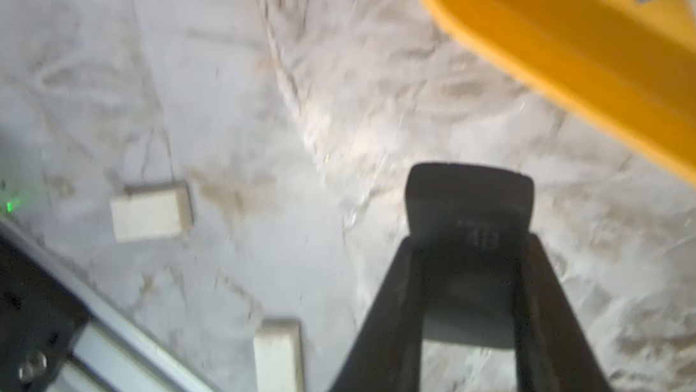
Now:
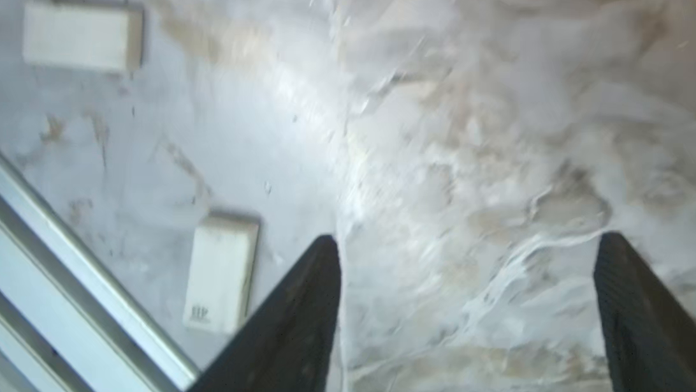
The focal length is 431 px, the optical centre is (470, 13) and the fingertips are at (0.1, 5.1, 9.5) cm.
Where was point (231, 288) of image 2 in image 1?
[287, 378]
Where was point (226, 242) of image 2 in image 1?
[275, 344]
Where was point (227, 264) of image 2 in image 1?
[280, 360]
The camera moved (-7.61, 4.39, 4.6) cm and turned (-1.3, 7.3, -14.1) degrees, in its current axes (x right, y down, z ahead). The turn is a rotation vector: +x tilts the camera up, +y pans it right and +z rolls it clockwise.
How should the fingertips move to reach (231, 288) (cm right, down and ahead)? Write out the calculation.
Same point in image 1: (287, 378)
Lens distortion: small, but non-square pixels can throw off triangulation
Estimated depth: about 19.1 cm
Right of the camera: about -10.6 cm
Down from the camera: about 11.4 cm
From the fingertips = (right, down, depth) - fingertips = (-10.6, 11.4, 19.1) - (0.1, 5.1, 9.5) = (-10.7, 6.3, 9.6) cm
Would closing now pinch that exact spot? no
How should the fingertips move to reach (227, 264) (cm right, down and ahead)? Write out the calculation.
Same point in image 1: (280, 360)
Lens distortion: small, but non-square pixels can throw off triangulation
Estimated depth: about 19.0 cm
Right of the camera: about -10.7 cm
Down from the camera: about 10.4 cm
From the fingertips = (right, down, depth) - fingertips = (-10.7, 10.4, 19.0) - (0.1, 5.1, 9.5) = (-10.8, 5.3, 9.5) cm
Would closing now pinch that exact spot? no
